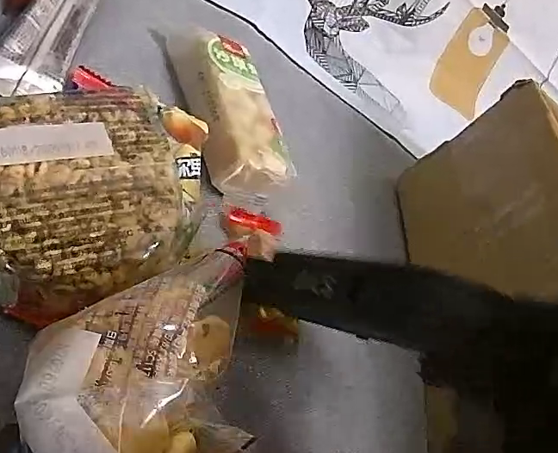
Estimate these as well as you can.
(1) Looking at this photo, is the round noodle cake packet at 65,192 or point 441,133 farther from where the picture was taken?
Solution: Point 441,133, I'd say.
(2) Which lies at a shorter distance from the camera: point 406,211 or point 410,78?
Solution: point 406,211
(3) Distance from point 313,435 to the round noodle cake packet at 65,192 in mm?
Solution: Roughly 146 millimeters.
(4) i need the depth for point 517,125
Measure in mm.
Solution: Looks like 388 millimeters.
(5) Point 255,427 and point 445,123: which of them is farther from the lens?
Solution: That would be point 445,123.
